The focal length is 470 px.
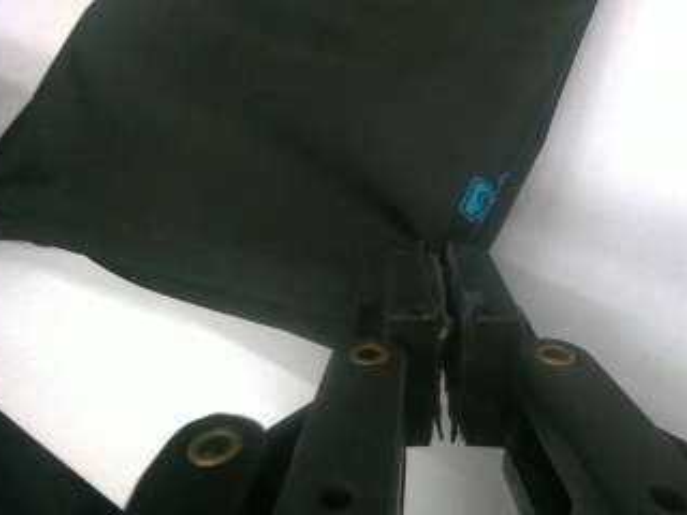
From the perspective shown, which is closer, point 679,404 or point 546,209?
point 679,404

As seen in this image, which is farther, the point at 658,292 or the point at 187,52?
the point at 187,52

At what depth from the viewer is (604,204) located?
13.5 cm

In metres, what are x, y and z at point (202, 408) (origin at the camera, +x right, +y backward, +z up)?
(-0.045, -0.154, -0.049)

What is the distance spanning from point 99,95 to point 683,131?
0.22m

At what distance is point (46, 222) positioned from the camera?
7.69 inches

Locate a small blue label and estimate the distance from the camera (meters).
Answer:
[481, 198], 0.126 meters

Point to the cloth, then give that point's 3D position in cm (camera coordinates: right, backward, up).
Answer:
[288,140], at (-1.9, -16.7, 4.1)

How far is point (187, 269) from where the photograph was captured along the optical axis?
0.555 ft

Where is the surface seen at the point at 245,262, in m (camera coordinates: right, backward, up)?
(-0.032, -0.162, -0.002)

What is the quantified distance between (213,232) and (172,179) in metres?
0.03

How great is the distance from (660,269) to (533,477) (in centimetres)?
9.3

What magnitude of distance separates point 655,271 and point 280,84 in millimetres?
140

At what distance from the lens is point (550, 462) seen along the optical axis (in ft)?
0.20

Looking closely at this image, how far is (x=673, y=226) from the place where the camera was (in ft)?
0.42

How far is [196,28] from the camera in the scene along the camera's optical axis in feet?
0.63

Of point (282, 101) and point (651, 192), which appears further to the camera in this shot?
point (282, 101)

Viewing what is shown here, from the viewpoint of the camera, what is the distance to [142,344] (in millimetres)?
169

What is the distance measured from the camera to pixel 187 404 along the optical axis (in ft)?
0.51
